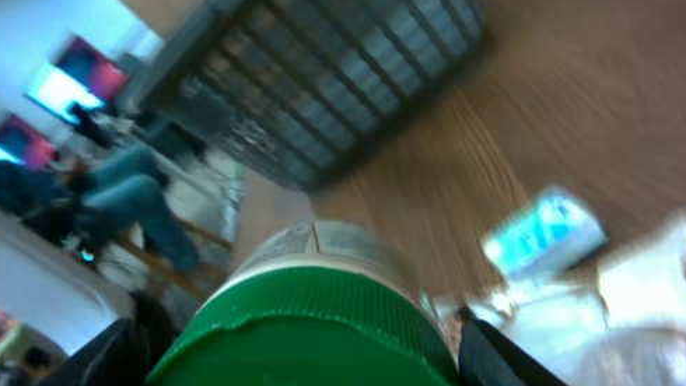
Need the farther of the green cap seen at (307, 354) and the point at (375, 133) from the camera.
the point at (375, 133)
Need the farther of the point at (570, 265) and the point at (357, 362) from the camera.
the point at (570, 265)
Need the farther of the point at (111, 319) and the point at (367, 162) from the camera.
the point at (367, 162)
Need the farther of the point at (553, 358) and the point at (307, 106) from the camera.
the point at (307, 106)
Could you tell me how far apart the green cap seen at (307, 354) and the point at (553, 358) really are? Answer in centimeters.
approximately 26.7 cm
